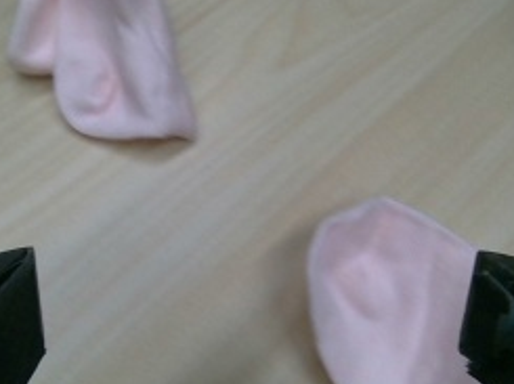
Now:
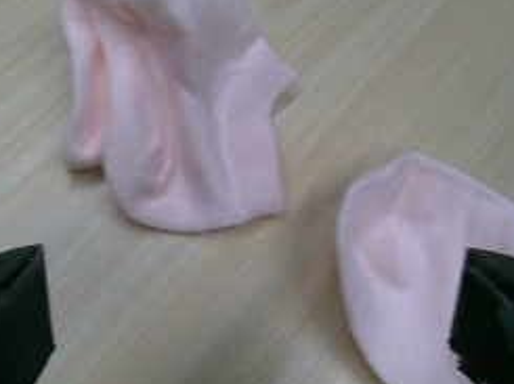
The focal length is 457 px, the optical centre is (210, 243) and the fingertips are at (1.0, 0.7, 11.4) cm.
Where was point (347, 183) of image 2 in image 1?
[320, 219]
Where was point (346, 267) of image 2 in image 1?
[316, 293]
